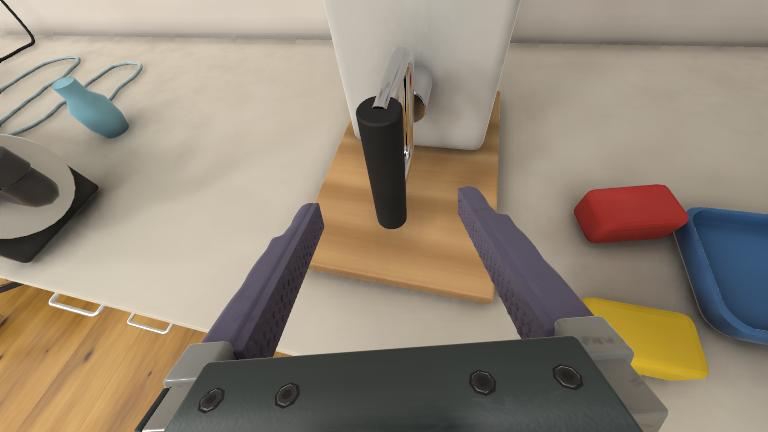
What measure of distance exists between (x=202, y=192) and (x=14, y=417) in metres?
1.51

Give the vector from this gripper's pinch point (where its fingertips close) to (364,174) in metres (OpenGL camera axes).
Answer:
(-0.026, 0.045, -0.170)

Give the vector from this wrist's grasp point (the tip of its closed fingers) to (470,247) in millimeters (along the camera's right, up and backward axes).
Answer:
(81, -36, -106)

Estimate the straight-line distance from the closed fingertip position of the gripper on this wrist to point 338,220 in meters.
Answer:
0.15

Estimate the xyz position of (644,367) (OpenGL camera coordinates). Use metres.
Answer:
(0.184, -0.107, -0.199)

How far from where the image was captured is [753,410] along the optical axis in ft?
0.68

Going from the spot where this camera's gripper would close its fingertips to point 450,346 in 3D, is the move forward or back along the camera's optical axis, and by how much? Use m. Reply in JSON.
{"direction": "back", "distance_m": 0.109}

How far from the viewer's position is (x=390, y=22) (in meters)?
0.24

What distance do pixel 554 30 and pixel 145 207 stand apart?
0.67 meters

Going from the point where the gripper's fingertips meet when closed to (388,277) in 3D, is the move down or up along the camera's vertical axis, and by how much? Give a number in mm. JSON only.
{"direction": "down", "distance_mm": 63}

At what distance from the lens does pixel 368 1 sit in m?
0.23

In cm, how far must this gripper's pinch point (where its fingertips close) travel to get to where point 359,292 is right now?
14.2

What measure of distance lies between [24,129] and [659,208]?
917 mm

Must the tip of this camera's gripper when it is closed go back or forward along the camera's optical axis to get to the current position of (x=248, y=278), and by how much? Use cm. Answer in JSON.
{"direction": "back", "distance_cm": 6.2}

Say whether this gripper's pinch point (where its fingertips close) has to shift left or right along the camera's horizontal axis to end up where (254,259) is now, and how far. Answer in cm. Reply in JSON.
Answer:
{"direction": "left", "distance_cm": 14.7}

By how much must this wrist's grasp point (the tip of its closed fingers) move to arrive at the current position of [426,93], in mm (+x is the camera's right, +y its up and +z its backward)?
(35, 105, -85)

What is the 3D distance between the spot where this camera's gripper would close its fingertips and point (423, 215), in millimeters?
137

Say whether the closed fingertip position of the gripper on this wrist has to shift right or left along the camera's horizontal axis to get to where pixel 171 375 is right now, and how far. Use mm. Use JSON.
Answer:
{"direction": "left", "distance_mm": 55}

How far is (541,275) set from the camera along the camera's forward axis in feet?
0.29

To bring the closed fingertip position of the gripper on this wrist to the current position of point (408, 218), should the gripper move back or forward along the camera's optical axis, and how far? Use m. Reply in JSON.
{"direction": "forward", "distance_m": 0.131}
